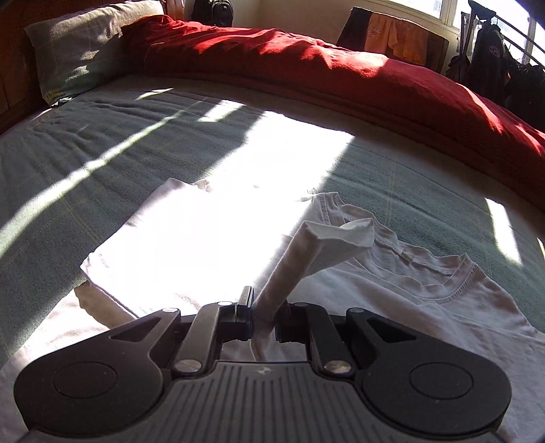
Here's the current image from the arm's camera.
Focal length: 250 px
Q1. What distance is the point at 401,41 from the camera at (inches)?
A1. About 37.8 inches

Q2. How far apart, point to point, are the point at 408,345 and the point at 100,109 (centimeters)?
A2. About 68.9 centimeters

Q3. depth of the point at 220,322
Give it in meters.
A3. About 0.084 meters

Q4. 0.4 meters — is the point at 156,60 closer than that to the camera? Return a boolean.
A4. False

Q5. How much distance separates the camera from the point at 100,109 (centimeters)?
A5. About 46.9 centimeters

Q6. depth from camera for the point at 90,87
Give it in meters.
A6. About 0.643 meters

